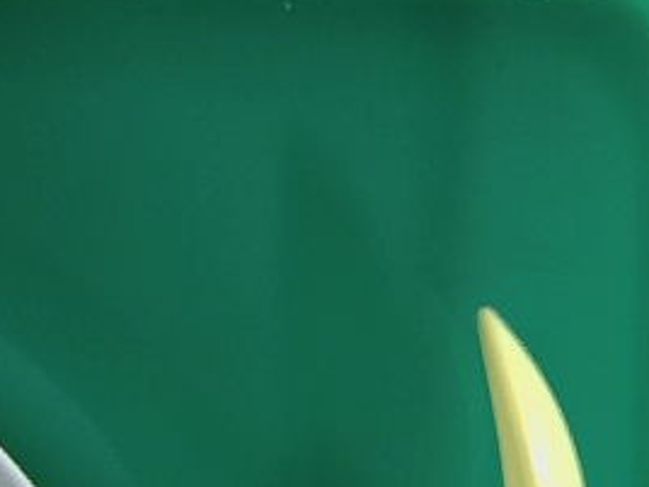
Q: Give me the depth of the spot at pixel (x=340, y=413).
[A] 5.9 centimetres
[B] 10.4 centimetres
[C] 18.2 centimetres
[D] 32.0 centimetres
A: [C] 18.2 centimetres
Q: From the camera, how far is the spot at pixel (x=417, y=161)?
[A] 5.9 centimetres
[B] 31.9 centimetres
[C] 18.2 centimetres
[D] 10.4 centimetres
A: [C] 18.2 centimetres
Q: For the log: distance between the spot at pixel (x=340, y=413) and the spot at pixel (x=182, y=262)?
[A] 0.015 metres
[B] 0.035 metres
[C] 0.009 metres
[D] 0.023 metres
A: [B] 0.035 metres
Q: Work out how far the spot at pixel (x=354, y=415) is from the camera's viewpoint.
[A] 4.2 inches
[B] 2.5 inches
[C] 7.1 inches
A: [C] 7.1 inches
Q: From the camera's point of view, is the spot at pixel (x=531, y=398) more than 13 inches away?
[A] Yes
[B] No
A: [B] No
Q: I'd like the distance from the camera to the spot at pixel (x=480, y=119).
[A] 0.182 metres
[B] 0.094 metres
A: [A] 0.182 metres
